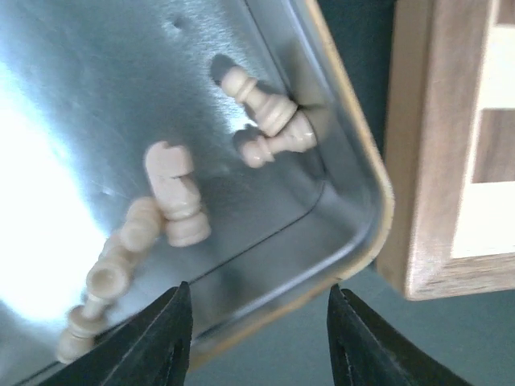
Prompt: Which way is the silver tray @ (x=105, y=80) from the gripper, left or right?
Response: left

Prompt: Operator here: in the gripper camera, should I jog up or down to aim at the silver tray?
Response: up

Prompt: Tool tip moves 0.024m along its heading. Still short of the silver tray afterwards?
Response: Yes.

